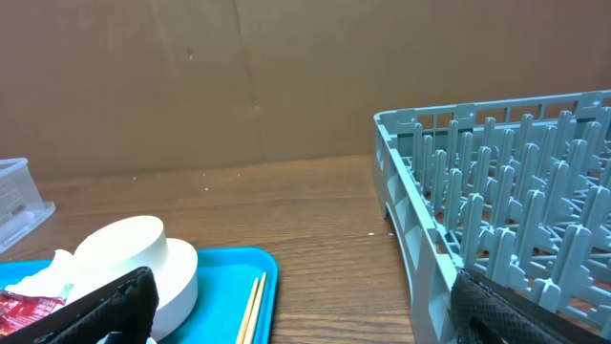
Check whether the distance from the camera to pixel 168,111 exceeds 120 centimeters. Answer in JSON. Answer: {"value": false}
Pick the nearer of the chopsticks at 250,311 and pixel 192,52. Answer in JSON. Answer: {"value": "chopsticks at 250,311"}
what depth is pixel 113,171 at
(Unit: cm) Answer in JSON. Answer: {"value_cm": 67.8}
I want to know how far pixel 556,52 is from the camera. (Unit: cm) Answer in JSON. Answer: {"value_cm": 53.4}
